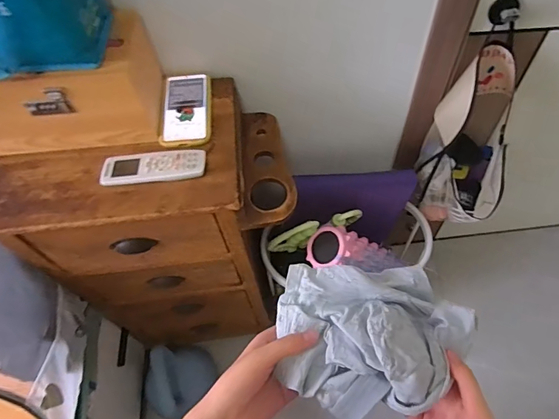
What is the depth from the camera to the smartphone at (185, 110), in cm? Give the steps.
Edges: (185, 75), (185, 145)
True size across the view ~ 12.6 cm
Size in pixels = 145 - 75 = 70 px
Focal length ~ 410 px
Depth = focal length * true size / size in pixels = 410 * 12.6 / 70 = 73.8 cm
